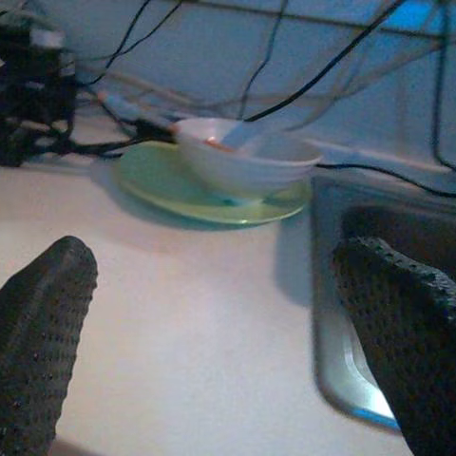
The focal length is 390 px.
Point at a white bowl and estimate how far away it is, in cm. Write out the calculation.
Location: (243, 185)
Opposite edges: (179, 146), (303, 179)
Apparent span = sqrt((303 - 179)**2 + (179 - 146)**2) = 128 px
Physical span ~ 12.6 cm
Distance = focal length * physical span / apparent span = 390 * 12.6 / 128 = 38.4 cm
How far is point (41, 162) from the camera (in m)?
0.452
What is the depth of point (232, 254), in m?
0.330
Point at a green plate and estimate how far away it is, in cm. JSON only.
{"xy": [140, 170], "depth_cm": 43.8}
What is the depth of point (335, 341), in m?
0.250
